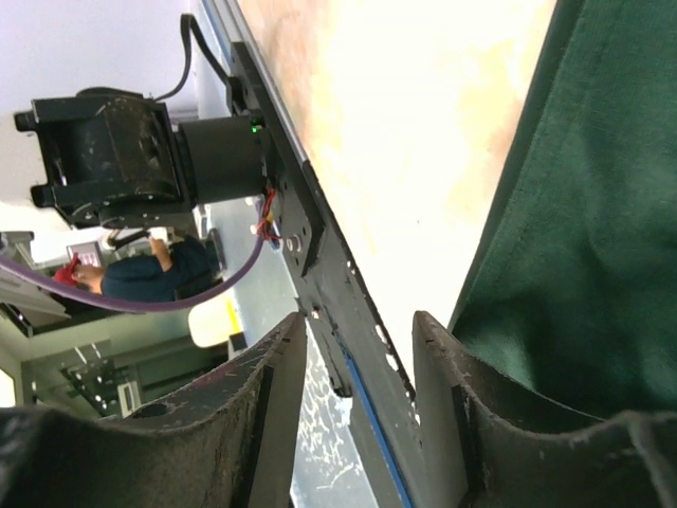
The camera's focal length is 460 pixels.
Please report the distance between the lens and the point at <408, 74>.
About 6.9 inches.

Could you tell me how far apart the point at <35, 60> and the point at <128, 367> really are?
About 188.7 inches.

Is the point at <128, 367> less than 500 inches away from where the picture was taken? Reply YES or NO.
YES.

Give me the range from the camera to the point at <91, 173>.
About 11.3 inches.

